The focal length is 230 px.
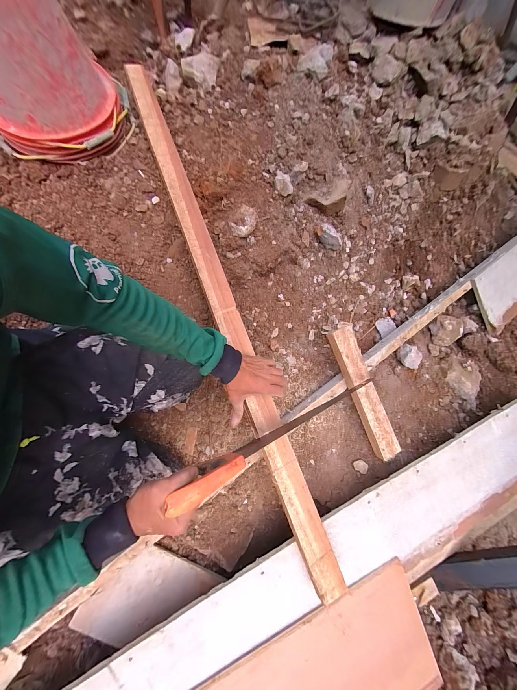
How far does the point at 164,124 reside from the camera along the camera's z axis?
2.101ft

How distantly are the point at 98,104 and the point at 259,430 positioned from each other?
2.814 ft

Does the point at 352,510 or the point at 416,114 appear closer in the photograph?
the point at 352,510

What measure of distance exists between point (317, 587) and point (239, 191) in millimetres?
921

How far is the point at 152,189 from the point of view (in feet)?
2.019

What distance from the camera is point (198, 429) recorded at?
0.620m

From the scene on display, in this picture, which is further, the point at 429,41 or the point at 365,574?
the point at 429,41

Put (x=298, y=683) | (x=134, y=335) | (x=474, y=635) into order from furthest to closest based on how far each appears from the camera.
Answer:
(x=474, y=635)
(x=298, y=683)
(x=134, y=335)

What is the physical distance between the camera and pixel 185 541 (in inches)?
22.21

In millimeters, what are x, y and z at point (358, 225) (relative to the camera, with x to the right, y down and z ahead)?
(331, -398, 777)

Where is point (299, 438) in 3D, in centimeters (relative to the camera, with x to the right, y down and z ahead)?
(11.3, 25.7, 64.0)

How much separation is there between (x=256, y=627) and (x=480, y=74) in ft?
5.601

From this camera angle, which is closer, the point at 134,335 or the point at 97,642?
the point at 134,335

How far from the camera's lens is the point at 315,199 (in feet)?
2.336

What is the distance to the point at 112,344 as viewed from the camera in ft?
1.499

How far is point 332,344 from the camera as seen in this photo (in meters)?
0.630

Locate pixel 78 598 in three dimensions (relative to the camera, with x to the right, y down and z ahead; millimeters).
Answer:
(-367, 514, 475)

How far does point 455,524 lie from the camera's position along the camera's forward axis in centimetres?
58.0

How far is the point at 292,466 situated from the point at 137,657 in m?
0.442

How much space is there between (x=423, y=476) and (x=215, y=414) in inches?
21.06

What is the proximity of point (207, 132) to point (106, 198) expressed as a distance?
0.347 m

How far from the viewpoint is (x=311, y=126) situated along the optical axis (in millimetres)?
648

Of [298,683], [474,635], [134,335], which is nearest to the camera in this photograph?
[134,335]
